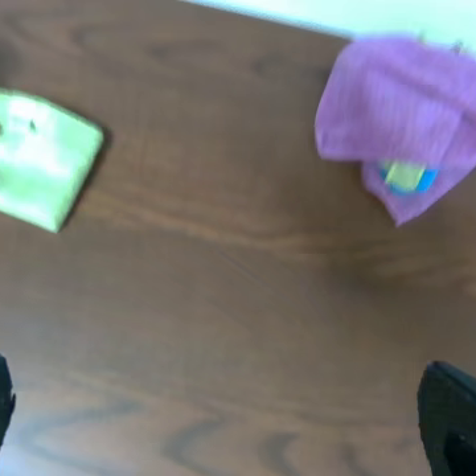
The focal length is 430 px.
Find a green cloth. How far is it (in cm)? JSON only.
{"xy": [20, 167], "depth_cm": 46.2}
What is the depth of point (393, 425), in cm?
43.3
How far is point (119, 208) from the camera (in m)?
0.481
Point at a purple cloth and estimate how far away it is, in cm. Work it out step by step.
Position in the image: (417, 103)
Endpoints: (340, 53), (470, 170)
Span in the image = √((470 - 340)² + (170 - 53)²) = 175 px
True span ≈ 21.2 cm
Distance from the camera = focal length × true span / span in the image = 430 × 21.2 / 175 = 52.1 cm
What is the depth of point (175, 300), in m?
0.452
